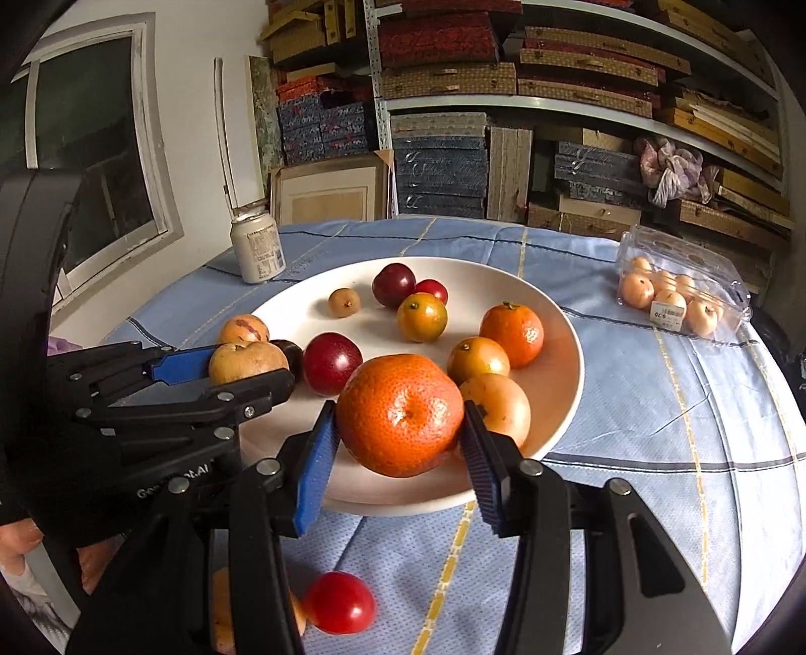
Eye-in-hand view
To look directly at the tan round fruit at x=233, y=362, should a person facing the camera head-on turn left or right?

right

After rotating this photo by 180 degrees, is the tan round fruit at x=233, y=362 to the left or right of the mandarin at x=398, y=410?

right

